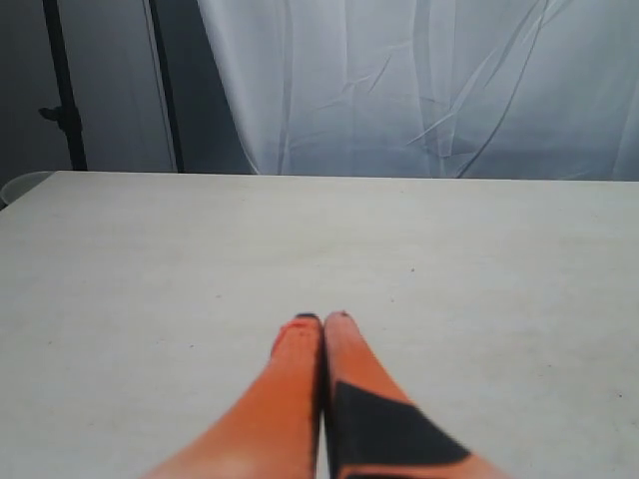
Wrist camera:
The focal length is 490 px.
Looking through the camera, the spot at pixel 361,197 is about 64.4cm away.
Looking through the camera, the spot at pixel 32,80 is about 97.4cm away.
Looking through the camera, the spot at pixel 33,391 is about 36.0cm away.
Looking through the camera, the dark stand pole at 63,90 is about 73.0cm away.
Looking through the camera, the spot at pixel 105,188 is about 67.7cm away.
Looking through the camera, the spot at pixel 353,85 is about 74.3cm away.
